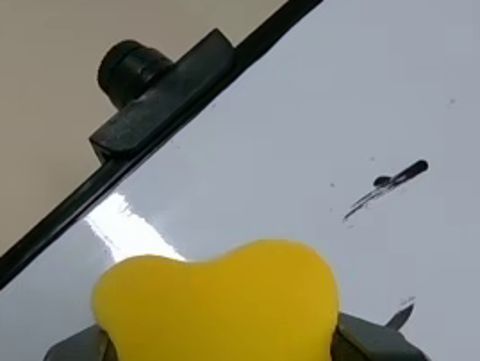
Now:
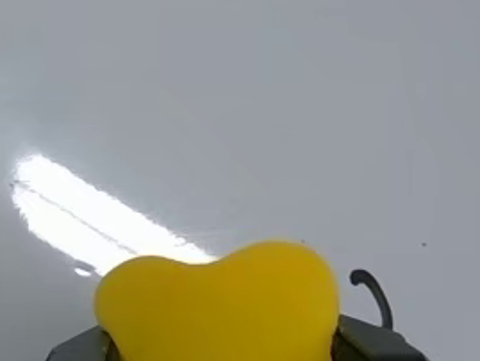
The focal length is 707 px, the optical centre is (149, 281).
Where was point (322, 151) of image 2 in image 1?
out of view
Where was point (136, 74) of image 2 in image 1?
out of view
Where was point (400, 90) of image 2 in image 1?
out of view
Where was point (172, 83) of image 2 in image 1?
out of view
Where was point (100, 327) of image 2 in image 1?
on the gripper
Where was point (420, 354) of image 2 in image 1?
on the gripper
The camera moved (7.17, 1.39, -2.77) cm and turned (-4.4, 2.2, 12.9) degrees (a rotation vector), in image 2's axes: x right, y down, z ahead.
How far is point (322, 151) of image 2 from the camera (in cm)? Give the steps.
In image 1: out of view, so can't triangulate
Depth by eye ≈ 12.6 cm
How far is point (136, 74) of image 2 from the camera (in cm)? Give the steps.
In image 1: out of view, so can't triangulate
Depth by eye ≈ 13.7 cm
